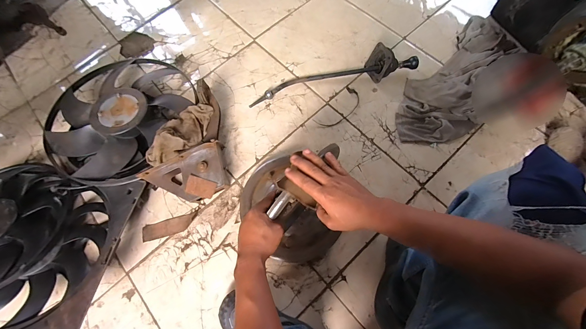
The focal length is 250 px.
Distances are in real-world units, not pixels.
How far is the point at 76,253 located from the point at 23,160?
0.412 meters

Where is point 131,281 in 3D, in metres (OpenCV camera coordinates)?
(-0.452, 0.330, 0.691)

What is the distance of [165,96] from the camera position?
31.49 inches

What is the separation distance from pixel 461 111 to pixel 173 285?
991 millimetres

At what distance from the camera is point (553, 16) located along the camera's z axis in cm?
74.4

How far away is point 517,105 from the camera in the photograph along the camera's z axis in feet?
2.604

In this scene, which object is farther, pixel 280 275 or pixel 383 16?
pixel 383 16

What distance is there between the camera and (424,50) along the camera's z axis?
0.878m

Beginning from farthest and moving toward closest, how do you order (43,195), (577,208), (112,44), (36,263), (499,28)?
(112,44), (499,28), (43,195), (36,263), (577,208)

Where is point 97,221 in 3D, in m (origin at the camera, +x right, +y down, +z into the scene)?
(-0.591, 0.172, 0.747)

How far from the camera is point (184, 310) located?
66.0 centimetres

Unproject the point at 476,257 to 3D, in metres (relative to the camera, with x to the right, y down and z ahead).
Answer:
(0.213, 0.108, 0.286)

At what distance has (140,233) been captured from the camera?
73.1 centimetres

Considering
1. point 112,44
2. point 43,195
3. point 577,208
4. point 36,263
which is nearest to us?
point 577,208

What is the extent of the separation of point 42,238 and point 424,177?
1.069 meters

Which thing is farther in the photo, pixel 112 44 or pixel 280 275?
pixel 112 44

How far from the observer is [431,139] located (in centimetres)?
76.9

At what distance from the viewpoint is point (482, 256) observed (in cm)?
28.1

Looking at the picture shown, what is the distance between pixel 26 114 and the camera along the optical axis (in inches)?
34.01

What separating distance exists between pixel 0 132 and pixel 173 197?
65.5cm

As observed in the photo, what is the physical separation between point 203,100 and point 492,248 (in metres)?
0.748

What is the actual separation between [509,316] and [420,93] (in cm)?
69.0
